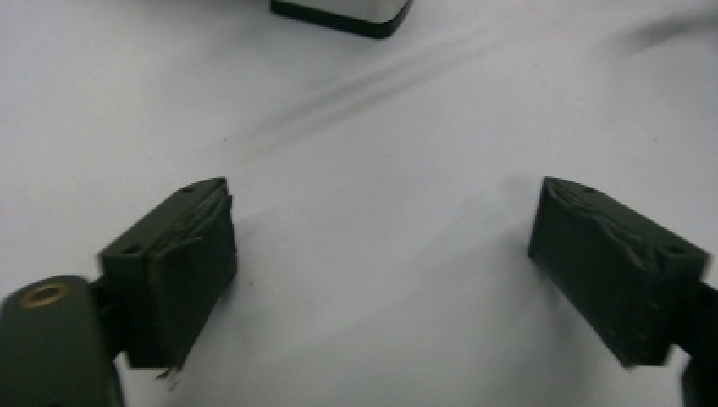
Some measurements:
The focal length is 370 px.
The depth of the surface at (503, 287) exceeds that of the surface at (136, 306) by 0.037 m.
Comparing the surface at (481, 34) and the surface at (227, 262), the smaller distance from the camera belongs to the surface at (227, 262).
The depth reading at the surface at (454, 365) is 0.090 m.
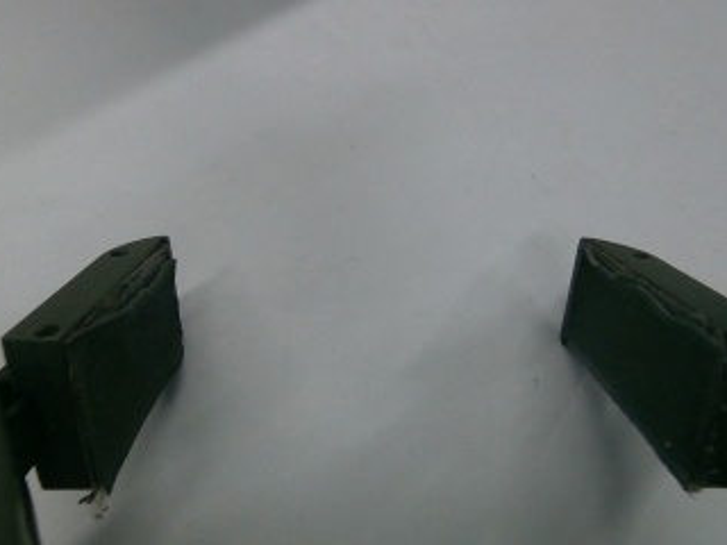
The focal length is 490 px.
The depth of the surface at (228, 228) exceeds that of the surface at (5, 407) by 0.051 m.
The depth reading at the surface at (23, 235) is 0.109 m.
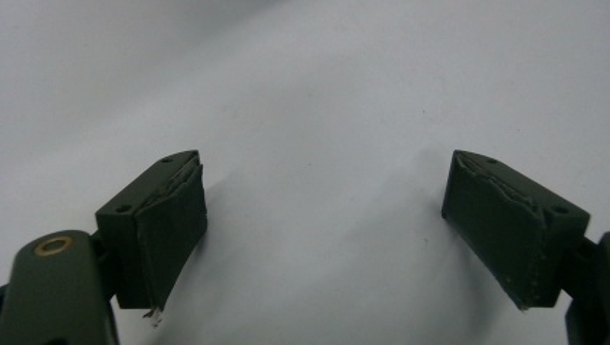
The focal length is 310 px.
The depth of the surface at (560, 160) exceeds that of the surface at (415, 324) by 0.024 m.
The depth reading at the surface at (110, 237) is 0.062 m.
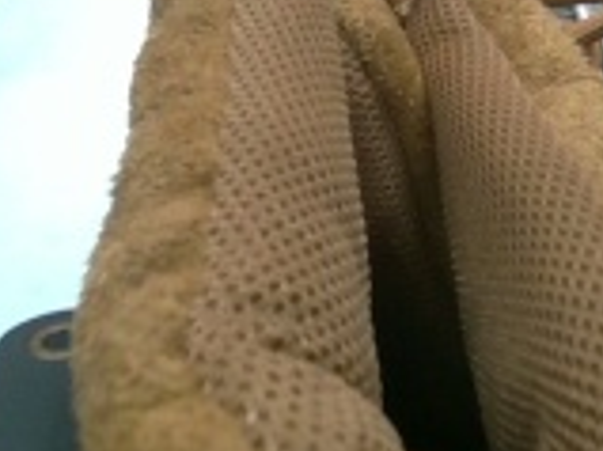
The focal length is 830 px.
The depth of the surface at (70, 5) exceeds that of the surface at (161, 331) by 0.307 m.
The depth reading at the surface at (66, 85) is 0.317 m.
